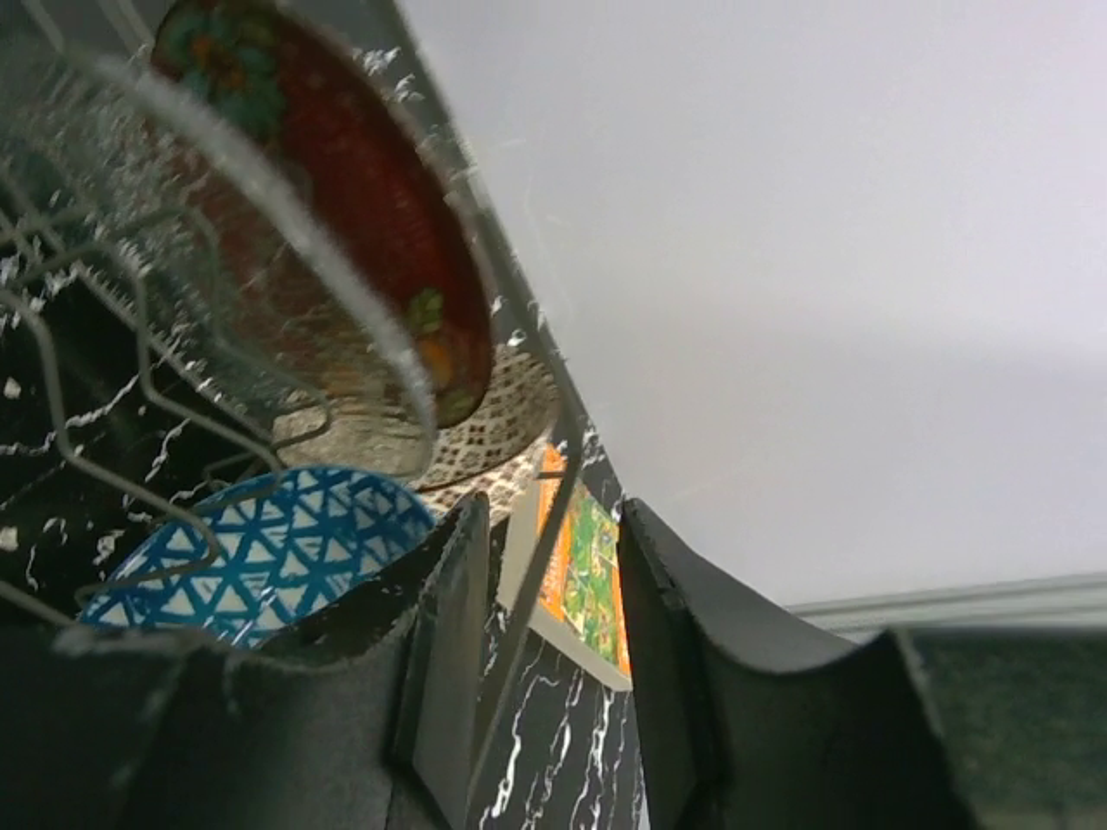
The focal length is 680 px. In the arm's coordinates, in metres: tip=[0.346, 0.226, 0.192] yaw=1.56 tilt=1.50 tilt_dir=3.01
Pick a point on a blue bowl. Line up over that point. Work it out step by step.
Blue bowl: pixel (258, 555)
Going straight down, the gripper lands at: (136, 608)
Gap right in the image ≈ 0.025 m
Gap up in the image ≈ 0.022 m
Image right, in the arm's axes = (cos(yaw), sin(yaw)) = (cos(1.56), sin(1.56)) = (0.011, 1.000)
Image up, in the arm's axes = (-sin(yaw), cos(yaw)) = (-1.000, 0.011)
Move = gap right × image right + gap up × image up = 0.025 × (0.011, 1.000) + 0.022 × (-1.000, 0.011) = (-0.022, 0.025) m
Goal = tip + move = (0.346, 0.226) + (-0.022, 0.025) = (0.324, 0.251) m
Length of the move = √((-0.022)² + 0.025²) = 0.033 m
Lined up already (within 0.02 m)? 0.033 ≥ 0.02, so no
